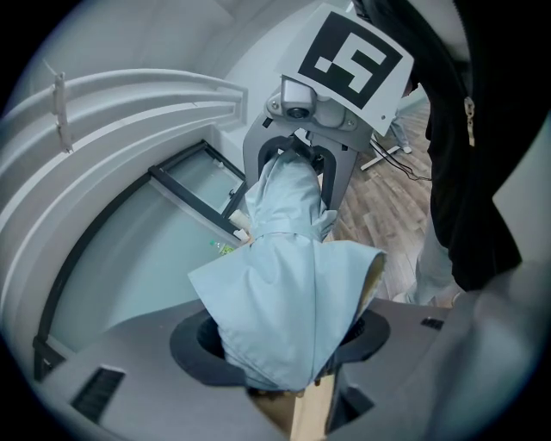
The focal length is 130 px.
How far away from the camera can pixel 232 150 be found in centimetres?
157.5

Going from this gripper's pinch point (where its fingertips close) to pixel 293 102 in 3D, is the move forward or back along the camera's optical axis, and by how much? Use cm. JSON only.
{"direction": "back", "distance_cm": 3.2}

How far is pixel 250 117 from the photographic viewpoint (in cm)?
198.8

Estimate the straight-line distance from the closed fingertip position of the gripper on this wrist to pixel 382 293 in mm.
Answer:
962

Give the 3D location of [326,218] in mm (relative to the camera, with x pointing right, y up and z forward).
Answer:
(50, 3, 126)

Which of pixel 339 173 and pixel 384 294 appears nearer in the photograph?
pixel 339 173

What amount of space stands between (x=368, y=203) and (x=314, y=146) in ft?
4.461

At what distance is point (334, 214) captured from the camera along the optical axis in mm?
134

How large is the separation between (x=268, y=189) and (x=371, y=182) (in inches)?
63.27

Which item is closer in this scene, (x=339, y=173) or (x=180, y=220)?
(x=339, y=173)

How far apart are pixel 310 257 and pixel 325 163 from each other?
0.357 feet

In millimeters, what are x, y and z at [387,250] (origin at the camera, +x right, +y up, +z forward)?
(826, -216, 782)

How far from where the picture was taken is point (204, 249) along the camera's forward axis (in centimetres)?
108.9

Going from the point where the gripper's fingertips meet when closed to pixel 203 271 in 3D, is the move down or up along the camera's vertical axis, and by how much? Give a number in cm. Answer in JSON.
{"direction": "up", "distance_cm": 2.0}

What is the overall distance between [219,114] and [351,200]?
7.581 ft

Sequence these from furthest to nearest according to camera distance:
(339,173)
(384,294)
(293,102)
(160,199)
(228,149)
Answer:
(228,149)
(160,199)
(384,294)
(339,173)
(293,102)

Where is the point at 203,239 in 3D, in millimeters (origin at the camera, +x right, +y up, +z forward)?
(-699, -175, 1120)

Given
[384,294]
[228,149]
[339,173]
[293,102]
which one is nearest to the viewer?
[293,102]

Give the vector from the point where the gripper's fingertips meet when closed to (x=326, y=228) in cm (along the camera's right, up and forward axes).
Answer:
(4.3, 4.6, 1.8)

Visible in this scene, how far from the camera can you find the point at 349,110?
0.083 meters

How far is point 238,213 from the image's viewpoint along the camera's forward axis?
88.8cm

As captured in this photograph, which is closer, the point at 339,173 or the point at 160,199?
the point at 339,173

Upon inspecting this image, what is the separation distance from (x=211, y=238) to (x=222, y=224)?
17.7 centimetres

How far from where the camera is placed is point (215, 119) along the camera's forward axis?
1495 mm

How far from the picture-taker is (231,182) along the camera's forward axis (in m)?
1.689

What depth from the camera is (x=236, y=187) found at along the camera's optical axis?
1.723m

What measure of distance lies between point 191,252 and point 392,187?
198.4cm
